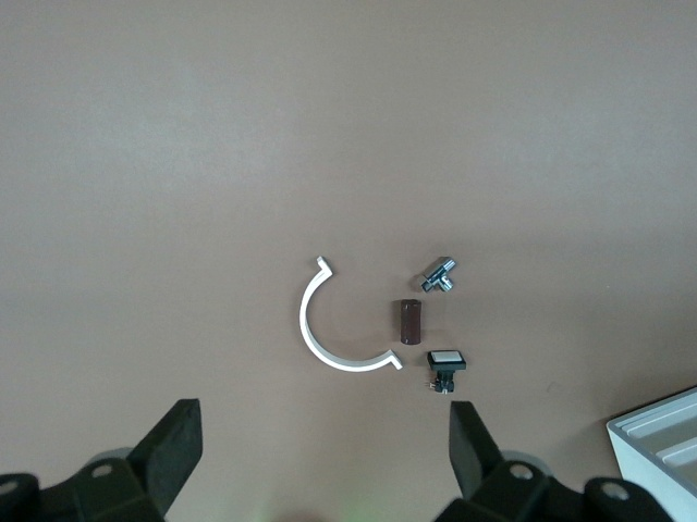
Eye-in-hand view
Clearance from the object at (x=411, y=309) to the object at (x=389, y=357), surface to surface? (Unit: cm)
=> 2cm
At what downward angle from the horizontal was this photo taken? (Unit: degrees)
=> 80 deg
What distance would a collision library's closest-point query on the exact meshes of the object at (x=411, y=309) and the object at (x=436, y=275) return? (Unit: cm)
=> 2cm
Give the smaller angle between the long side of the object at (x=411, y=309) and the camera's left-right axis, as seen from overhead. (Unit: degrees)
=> 89 deg
